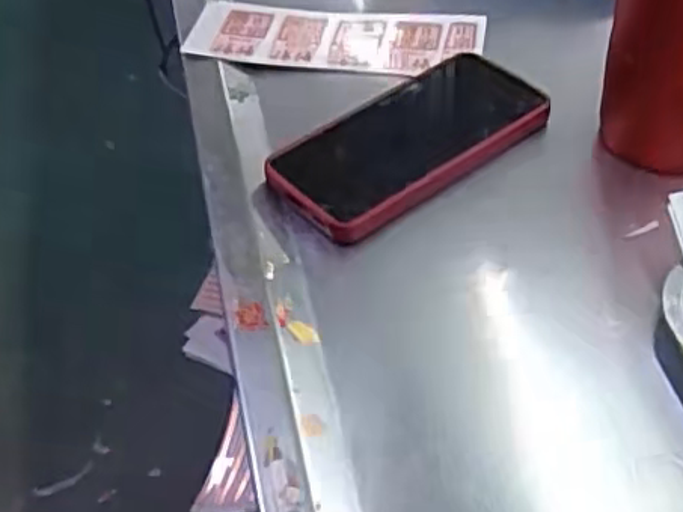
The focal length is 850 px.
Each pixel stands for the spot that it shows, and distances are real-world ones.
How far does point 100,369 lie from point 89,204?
1.696 ft

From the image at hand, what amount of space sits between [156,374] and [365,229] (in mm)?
920

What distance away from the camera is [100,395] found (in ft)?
4.373

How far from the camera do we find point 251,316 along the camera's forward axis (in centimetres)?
43.6

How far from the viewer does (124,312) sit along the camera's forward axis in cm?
139.3

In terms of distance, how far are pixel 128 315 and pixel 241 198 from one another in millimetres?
951

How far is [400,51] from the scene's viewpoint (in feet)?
2.013

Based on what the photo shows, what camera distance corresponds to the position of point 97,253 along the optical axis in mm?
1773

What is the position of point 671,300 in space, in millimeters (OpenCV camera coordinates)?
(159, 22, 404)

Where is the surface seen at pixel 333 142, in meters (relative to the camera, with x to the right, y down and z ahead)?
(-0.004, -0.067, 0.532)

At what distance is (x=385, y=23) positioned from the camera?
0.636 meters

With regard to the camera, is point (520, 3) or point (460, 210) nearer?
point (460, 210)

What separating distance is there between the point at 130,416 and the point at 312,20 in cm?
84.2

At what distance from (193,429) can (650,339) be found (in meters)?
0.963

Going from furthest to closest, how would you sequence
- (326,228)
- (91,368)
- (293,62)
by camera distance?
(91,368) > (293,62) > (326,228)

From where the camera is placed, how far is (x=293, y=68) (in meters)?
0.601

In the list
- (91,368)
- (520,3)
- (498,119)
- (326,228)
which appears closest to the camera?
(326,228)

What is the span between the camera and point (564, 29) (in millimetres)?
682

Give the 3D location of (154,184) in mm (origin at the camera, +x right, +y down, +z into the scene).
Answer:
(-354, -127, 1657)

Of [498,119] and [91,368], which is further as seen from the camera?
[91,368]

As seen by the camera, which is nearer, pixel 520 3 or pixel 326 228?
pixel 326 228

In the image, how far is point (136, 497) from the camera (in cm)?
124.5

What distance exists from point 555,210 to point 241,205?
0.177 metres
